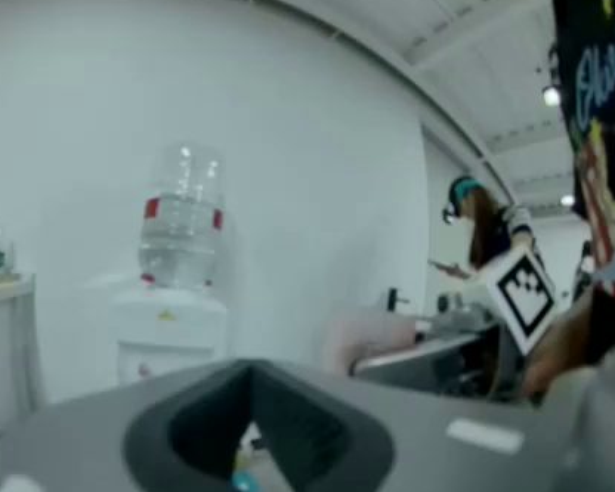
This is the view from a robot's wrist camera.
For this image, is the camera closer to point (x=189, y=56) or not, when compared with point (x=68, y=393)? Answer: Nope
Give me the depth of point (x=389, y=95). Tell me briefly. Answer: It's about 1844 mm away.
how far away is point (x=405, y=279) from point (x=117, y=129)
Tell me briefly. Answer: approx 1976 mm
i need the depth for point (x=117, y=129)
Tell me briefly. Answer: Estimated at 635 mm.
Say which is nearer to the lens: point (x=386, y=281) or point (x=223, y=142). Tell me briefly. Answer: Point (x=223, y=142) is nearer the lens.
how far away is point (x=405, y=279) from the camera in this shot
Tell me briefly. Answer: Looks like 1690 mm.
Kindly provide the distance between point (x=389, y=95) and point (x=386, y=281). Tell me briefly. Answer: Somewhere around 1646 mm.
